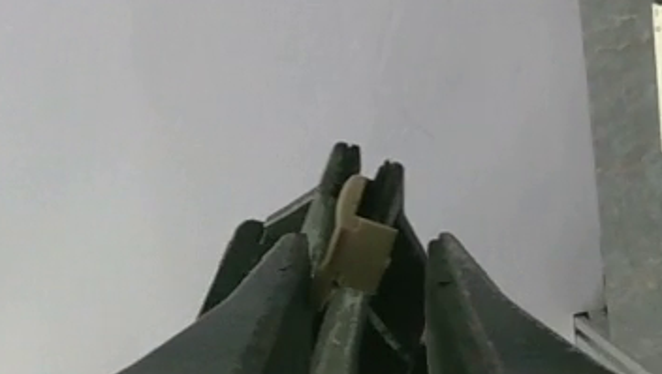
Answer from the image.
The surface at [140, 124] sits 765 mm from the camera.
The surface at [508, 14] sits 775 mm from the camera.
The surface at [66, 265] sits 776 mm from the camera.
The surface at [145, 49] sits 757 mm from the camera.
